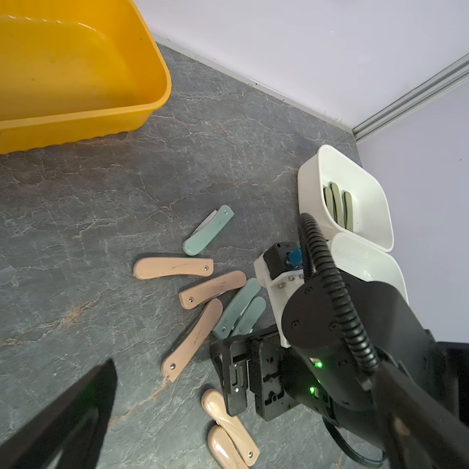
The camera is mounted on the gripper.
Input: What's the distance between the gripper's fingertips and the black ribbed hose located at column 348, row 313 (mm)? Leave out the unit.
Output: 57
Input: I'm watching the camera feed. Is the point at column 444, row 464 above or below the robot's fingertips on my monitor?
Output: below
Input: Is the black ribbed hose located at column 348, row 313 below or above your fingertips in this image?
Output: above
